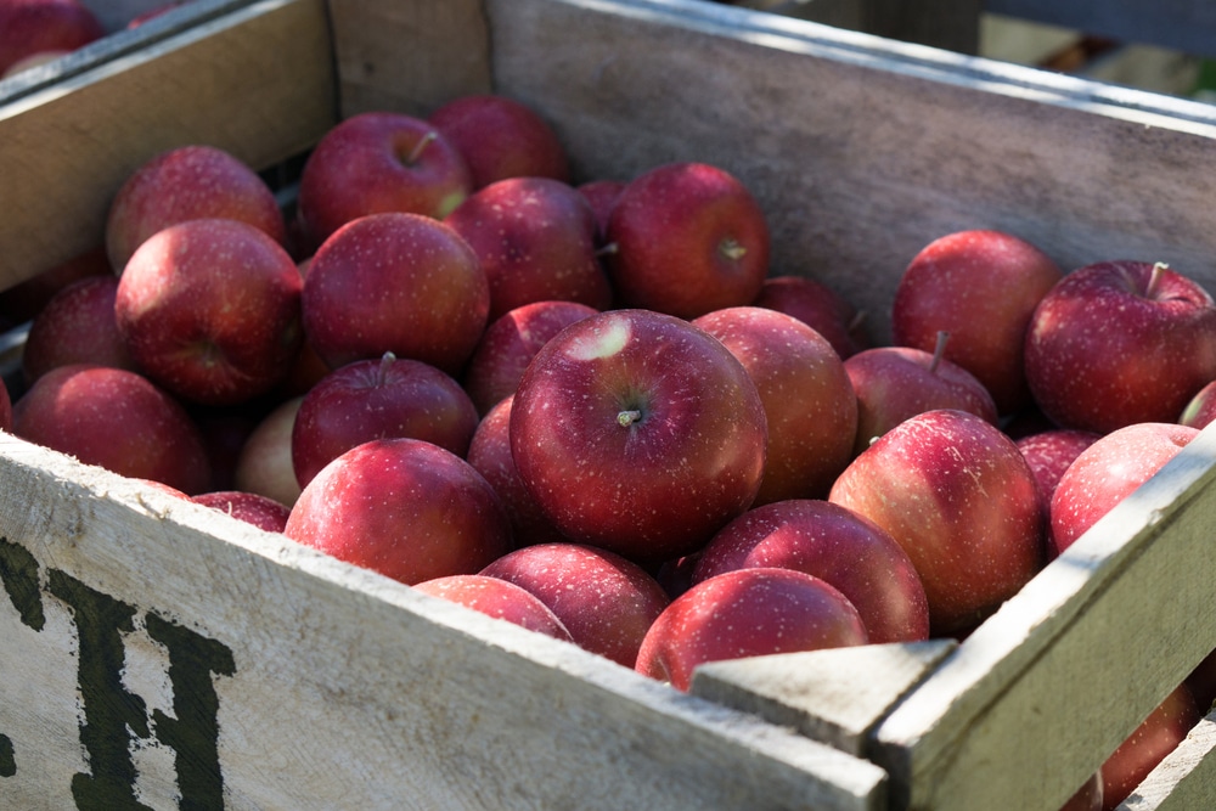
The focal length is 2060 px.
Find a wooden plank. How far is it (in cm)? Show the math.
Position in the image: (822, 688)
Endpoints: (688, 691), (956, 645)
Span in the image = √((956 − 688)² + (691 − 645)²) = 272 px
Physical span ≈ 7.0 cm
Distance from the camera = focal length × physical span / span in the image = 2060 × 7.0 / 272 = 53.0 cm
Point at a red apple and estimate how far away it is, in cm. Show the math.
Position in the image: (639, 433)
Endpoints: (529, 370), (753, 499)
Span in the image = √((753 − 529)² + (499 − 370)²) = 258 px
Physical span ≈ 8.6 cm
Distance from the camera = focal length × physical span / span in the image = 2060 × 8.6 / 258 = 68.7 cm
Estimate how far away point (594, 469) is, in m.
0.682
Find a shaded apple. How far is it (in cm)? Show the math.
Position in the image: (747, 621)
Endpoints: (642, 643), (849, 602)
Span in the image = √((849 − 642)² + (643 − 602)²) = 211 px
Physical span ≈ 6.2 cm
Distance from the camera = focal length × physical span / span in the image = 2060 × 6.2 / 211 = 60.5 cm
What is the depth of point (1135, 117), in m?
0.852
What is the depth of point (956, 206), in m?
0.919
